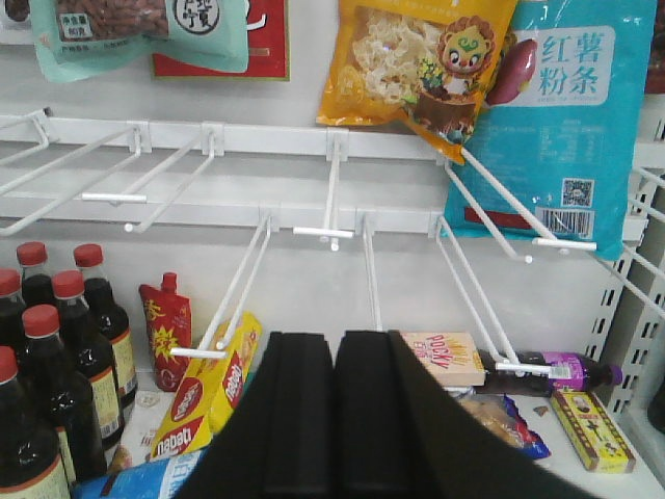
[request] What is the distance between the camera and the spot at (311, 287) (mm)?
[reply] 731 mm.
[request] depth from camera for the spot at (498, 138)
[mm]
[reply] 549 mm.
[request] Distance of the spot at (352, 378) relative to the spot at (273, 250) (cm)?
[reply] 61.1 cm.
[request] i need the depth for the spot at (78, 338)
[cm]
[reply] 56.9 cm.
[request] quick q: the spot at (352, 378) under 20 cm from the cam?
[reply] Yes.
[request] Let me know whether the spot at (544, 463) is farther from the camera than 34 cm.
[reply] Yes.
